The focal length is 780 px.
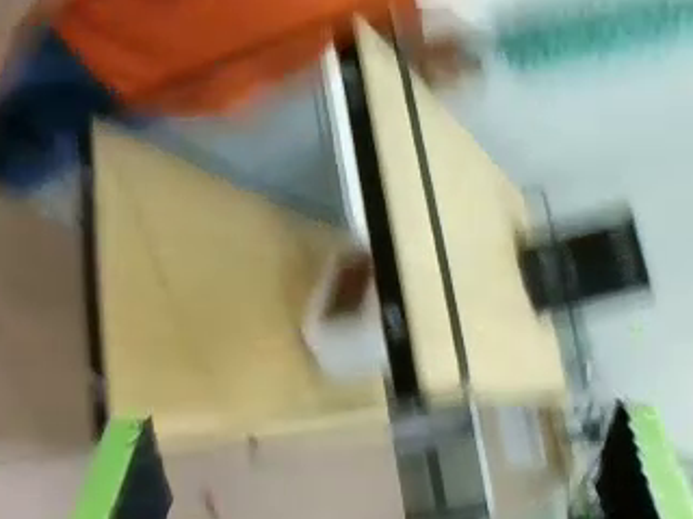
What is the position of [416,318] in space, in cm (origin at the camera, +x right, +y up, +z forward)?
(3.1, -2.6, 34.1)

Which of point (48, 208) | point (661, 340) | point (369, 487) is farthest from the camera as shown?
point (661, 340)

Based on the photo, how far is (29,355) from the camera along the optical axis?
0.570m

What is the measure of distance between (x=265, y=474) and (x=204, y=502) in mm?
118

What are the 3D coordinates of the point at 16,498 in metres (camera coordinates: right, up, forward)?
(-0.240, -0.174, 0.516)

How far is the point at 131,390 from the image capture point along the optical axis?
42.0 cm

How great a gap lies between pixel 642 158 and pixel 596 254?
3941 mm

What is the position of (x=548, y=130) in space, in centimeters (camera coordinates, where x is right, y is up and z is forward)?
(106.3, 67.5, 396.8)

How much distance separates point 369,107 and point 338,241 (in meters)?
0.386

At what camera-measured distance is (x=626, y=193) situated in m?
4.216

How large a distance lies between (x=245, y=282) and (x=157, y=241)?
9.9 cm

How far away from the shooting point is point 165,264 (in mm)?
488

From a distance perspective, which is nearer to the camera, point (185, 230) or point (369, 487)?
point (185, 230)

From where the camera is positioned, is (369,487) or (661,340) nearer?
(369,487)

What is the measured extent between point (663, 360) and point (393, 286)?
12.913 ft

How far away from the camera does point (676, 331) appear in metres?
3.884

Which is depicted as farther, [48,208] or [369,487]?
[369,487]

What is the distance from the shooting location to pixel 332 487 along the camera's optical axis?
0.959 meters

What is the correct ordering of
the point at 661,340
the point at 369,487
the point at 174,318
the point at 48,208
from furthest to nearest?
the point at 661,340
the point at 369,487
the point at 48,208
the point at 174,318

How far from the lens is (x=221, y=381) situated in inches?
19.76

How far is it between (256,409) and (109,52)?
0.353 m

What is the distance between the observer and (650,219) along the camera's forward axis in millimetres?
4108

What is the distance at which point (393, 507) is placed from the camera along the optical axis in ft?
3.641
